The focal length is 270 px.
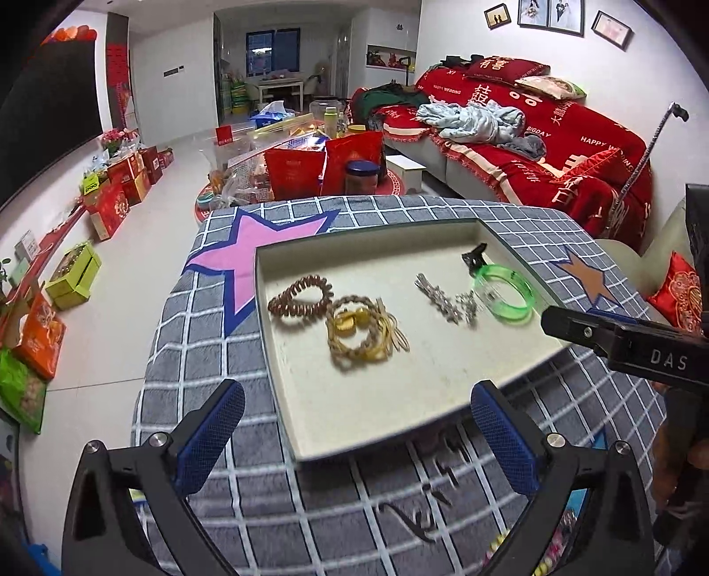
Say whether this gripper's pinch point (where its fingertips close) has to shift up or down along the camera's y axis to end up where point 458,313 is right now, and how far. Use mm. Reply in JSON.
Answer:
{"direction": "up", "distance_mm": 26}

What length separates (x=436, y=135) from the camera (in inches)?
54.77

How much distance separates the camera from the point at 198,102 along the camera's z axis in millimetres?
2786

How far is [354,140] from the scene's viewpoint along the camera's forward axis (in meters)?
0.680

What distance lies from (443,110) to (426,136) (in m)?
0.220

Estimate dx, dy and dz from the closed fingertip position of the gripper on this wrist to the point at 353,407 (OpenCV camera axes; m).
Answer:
(-0.003, 0.042, 0.061)

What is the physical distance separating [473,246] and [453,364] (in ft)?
0.642

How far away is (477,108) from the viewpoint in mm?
1278

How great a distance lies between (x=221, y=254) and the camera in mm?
309

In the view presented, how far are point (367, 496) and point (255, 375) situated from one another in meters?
0.126

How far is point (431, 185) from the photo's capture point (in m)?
1.757

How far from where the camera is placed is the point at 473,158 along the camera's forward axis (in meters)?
1.184

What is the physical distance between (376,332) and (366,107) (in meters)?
2.642

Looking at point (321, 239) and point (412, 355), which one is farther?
point (321, 239)

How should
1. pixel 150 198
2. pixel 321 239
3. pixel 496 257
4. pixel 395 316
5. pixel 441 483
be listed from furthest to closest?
pixel 150 198 > pixel 496 257 > pixel 321 239 > pixel 395 316 > pixel 441 483

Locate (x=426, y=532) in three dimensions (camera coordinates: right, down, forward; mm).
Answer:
(46, 151, 129)

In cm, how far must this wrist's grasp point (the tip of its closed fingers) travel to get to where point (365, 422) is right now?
7.5

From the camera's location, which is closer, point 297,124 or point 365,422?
point 365,422

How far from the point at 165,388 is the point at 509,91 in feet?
7.652

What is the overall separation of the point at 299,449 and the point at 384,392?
0.077 metres

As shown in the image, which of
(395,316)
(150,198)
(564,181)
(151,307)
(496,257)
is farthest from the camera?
(150,198)

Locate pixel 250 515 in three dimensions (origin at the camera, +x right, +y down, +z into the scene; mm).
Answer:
(-71, 140, 131)

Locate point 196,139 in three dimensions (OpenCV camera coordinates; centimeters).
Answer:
(-242.1, -246.1, 303.9)

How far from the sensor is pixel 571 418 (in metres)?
0.182

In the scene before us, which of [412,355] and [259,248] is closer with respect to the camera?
[412,355]

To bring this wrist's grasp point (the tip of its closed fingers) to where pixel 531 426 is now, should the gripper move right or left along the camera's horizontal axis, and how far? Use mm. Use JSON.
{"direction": "right", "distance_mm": 58}

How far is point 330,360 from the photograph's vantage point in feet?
0.714
